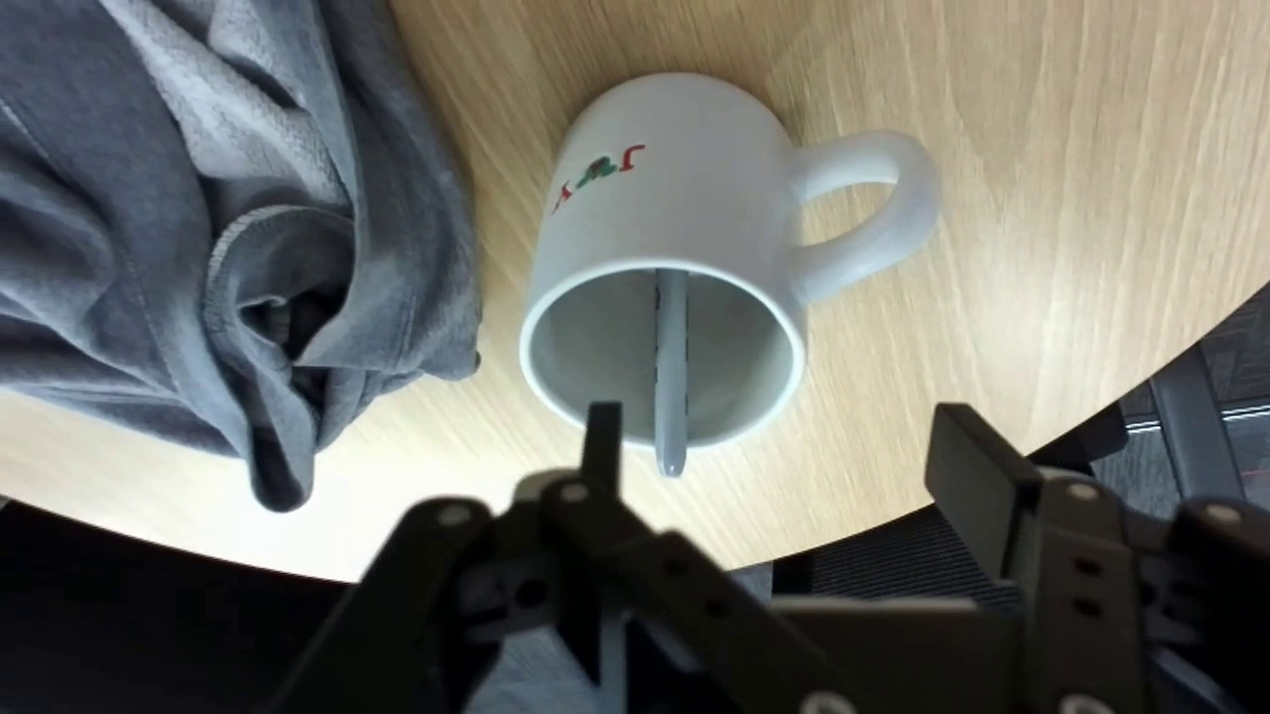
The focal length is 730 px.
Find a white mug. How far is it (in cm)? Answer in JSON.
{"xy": [680, 188], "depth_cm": 21.7}
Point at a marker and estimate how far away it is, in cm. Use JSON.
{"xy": [671, 368], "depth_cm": 24.7}
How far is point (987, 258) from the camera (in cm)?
31.2
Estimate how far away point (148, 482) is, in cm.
49.8
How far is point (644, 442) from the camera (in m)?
0.25
